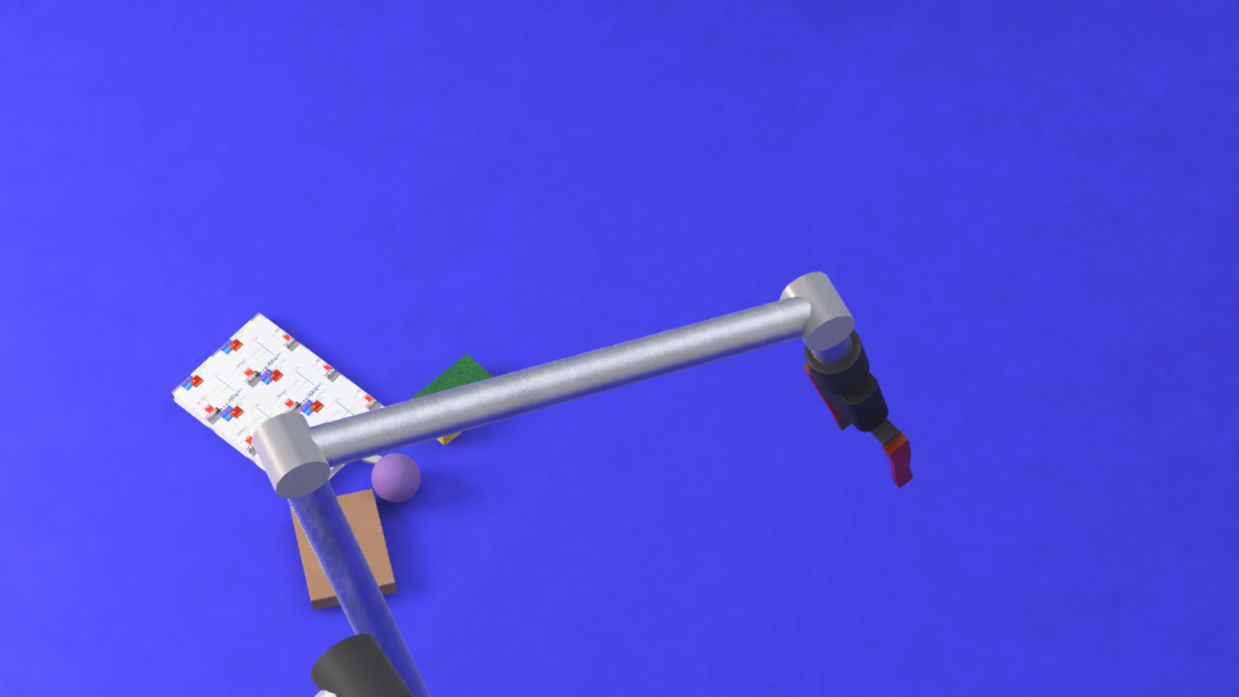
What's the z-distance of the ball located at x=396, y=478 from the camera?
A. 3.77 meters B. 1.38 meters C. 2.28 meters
A

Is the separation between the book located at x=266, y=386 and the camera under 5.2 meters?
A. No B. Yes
B

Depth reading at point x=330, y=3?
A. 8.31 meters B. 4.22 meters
B

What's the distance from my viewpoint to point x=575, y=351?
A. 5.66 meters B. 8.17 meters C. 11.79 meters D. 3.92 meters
D

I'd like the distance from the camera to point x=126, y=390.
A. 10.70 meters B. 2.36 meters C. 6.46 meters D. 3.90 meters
D

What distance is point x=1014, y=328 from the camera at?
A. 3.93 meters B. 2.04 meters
A

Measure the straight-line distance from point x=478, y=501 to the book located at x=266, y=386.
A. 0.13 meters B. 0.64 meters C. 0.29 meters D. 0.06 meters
C

